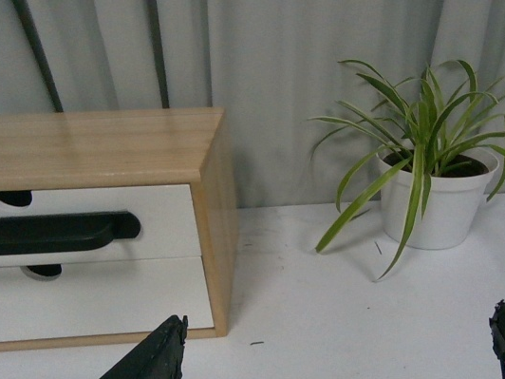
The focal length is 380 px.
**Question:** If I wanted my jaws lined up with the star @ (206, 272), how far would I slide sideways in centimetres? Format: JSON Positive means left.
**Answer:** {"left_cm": null}

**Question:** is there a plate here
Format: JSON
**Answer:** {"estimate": false}

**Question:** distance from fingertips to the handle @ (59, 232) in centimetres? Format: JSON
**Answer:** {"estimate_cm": 33.0}

